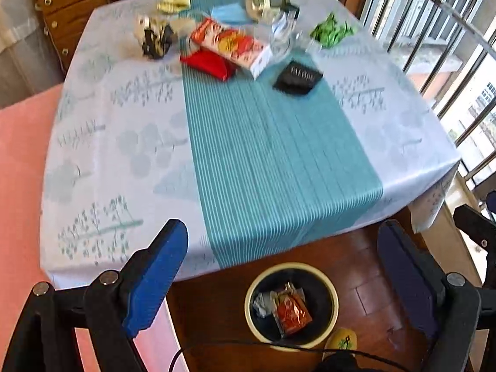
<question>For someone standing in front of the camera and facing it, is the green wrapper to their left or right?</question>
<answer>Left.</answer>
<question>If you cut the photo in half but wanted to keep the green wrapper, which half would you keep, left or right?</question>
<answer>Right.</answer>
